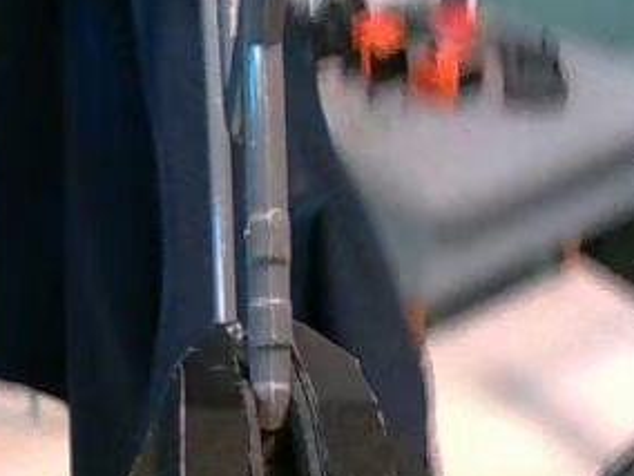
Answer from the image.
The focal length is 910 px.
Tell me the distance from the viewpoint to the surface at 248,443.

Depth: 7.7 cm.

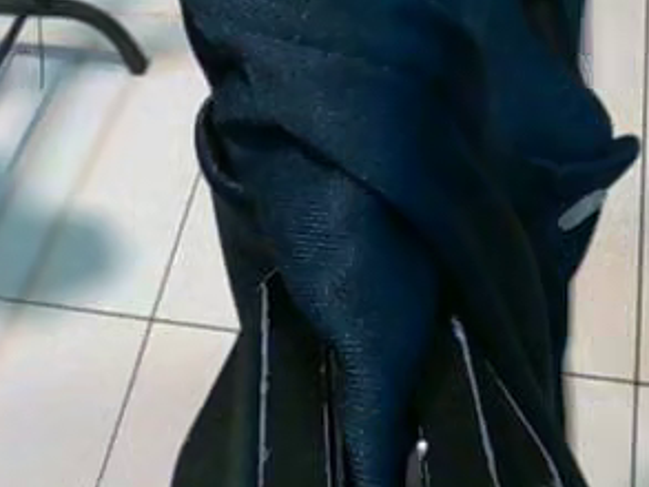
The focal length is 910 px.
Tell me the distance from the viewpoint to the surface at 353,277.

Depth: 7.9 cm.

